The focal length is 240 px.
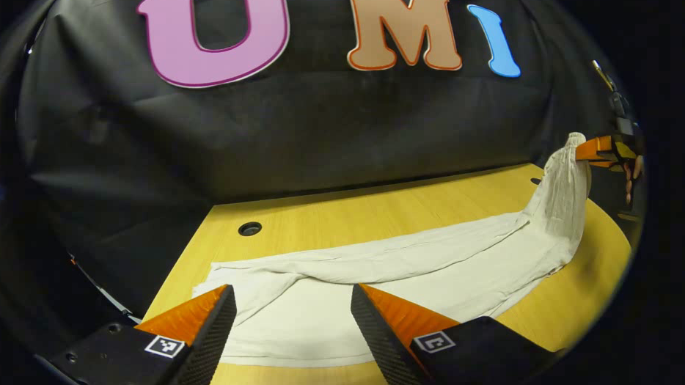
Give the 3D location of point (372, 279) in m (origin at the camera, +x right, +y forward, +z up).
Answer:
(0.050, 0.326, -0.145)

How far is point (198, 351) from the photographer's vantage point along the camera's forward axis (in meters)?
0.060

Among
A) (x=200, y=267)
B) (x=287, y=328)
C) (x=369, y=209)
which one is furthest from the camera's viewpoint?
(x=369, y=209)

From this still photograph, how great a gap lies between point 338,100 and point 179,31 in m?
0.342

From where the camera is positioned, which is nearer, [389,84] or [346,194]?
[389,84]

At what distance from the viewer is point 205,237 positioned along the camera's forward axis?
1.486ft

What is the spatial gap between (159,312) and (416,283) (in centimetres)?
41.1

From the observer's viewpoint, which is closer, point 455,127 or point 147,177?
point 147,177

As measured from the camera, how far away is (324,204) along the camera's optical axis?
0.558 m

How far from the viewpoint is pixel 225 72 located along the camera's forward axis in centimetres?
32.3

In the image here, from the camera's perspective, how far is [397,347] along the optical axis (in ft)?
0.252

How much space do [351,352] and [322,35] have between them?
0.543m

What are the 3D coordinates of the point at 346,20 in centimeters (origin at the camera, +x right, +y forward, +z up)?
(2.9, 31.8, 35.1)

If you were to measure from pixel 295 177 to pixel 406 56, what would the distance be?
0.391 meters

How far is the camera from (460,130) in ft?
1.774

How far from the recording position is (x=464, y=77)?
0.453 m

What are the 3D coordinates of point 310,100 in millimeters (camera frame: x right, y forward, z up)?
(-54, 412, 198)

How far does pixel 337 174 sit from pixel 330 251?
22.3cm

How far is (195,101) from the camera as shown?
0.340 meters

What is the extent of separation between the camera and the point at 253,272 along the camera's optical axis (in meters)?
0.347

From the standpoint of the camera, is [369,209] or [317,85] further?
[369,209]

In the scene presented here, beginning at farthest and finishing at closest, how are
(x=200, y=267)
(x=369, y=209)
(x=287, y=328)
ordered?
(x=369, y=209) > (x=200, y=267) > (x=287, y=328)

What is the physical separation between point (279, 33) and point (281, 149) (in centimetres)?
26.5
